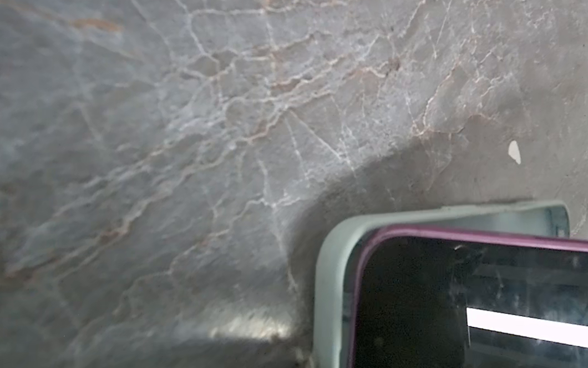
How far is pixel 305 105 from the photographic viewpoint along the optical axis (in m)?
0.10

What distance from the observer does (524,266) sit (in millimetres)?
87

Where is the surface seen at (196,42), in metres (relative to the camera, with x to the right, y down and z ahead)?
(-0.020, -0.029, 0.088)

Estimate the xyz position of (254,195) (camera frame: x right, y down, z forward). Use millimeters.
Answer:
(-8, 2, 95)

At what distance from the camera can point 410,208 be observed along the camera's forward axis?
12.1 centimetres

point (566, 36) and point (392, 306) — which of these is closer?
point (392, 306)

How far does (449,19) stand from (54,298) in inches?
5.34

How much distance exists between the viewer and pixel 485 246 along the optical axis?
9.0cm

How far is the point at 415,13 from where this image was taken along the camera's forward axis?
0.12m

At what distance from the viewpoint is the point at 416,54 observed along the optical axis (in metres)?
0.12

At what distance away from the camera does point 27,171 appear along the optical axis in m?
0.08

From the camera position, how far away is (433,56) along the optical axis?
126 mm

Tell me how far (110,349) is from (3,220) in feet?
0.09

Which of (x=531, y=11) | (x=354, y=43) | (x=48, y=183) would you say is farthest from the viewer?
(x=531, y=11)

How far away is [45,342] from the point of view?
7.8 centimetres

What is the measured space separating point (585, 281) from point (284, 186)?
0.08m

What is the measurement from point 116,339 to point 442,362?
2.93 inches

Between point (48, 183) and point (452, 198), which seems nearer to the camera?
point (48, 183)

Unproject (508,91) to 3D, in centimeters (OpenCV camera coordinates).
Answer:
(9.8, -3.9, 15.1)

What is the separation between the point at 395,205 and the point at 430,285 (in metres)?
0.03

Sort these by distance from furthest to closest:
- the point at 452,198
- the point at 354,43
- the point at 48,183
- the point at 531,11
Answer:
the point at 531,11 → the point at 452,198 → the point at 354,43 → the point at 48,183

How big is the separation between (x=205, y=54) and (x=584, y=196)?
8.91 inches

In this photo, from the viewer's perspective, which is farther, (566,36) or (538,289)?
(566,36)
